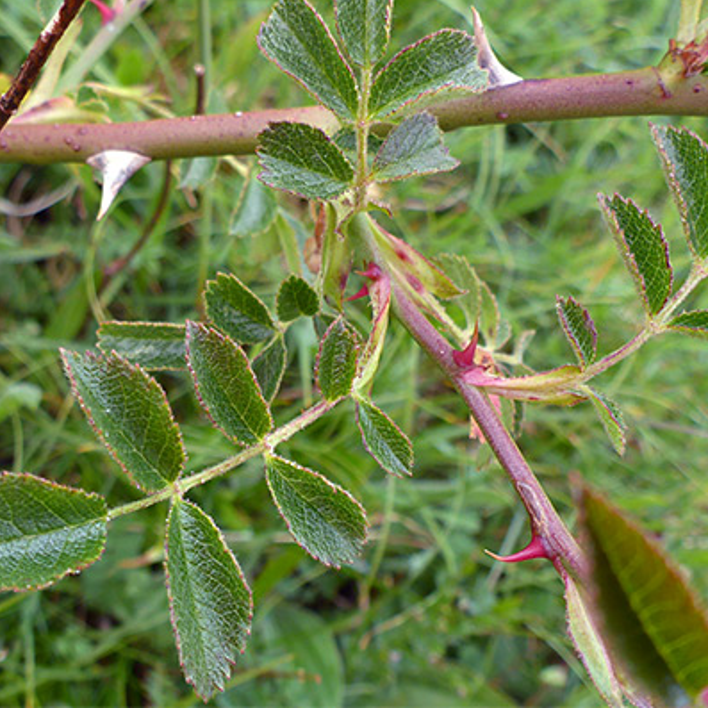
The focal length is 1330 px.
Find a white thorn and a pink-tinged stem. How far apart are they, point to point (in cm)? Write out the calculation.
White thorn: pixel (489, 57), depth ≈ 14.4 cm
Pink-tinged stem: pixel (493, 436), depth ≈ 13.1 cm
Offset in the image plane ≈ 4.0 cm
Depth offset = 14.4 - 13.1 = 1.3 cm
Total distance = sqrt(offset in the image plane^2 + depth offset^2) = sqrt(4.0^2 + 1.3^2) = 4.2 cm
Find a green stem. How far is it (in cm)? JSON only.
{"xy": [452, 118], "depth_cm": 14.6}
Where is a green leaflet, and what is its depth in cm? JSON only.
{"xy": [4, 532], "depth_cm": 12.4}
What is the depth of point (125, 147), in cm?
15.0
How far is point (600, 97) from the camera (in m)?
0.14
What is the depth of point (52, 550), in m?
0.12
